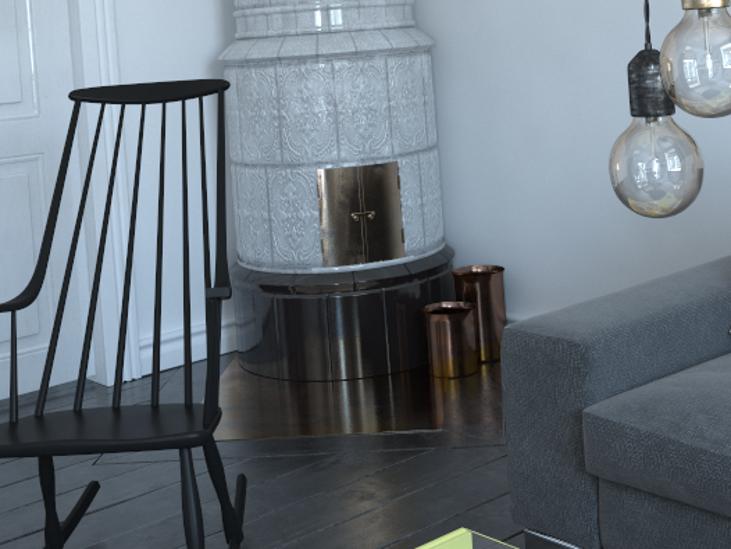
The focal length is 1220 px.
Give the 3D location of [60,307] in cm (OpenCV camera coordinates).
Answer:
(-67, 7, 276)

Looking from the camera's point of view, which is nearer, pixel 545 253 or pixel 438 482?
pixel 438 482

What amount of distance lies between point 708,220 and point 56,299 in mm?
2062

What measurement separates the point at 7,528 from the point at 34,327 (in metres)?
1.11

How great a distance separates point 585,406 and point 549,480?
191 mm

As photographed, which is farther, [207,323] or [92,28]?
[92,28]

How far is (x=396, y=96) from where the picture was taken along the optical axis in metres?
3.89

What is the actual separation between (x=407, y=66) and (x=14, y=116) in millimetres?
1260

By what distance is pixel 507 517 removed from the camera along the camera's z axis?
284 cm

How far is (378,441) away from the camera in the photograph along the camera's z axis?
11.1 feet

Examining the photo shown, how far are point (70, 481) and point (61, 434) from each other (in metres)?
0.96

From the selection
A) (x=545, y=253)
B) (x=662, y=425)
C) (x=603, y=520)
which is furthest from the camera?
(x=545, y=253)

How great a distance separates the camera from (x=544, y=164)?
3904mm

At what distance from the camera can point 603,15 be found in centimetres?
359

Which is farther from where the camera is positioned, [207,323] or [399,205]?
[399,205]

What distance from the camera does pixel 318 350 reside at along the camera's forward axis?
3.96 m

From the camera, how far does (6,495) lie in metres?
3.24

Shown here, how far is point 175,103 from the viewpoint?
13.7 feet

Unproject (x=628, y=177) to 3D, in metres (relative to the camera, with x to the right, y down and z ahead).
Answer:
(0.20, -0.07, 0.95)

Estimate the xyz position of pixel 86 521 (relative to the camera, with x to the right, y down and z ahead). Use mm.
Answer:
(-645, 560, 3027)

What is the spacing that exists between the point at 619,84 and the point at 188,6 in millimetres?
1527

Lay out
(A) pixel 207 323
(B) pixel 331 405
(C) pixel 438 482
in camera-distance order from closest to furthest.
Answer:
(A) pixel 207 323 → (C) pixel 438 482 → (B) pixel 331 405

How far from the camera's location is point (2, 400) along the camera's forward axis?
407 cm
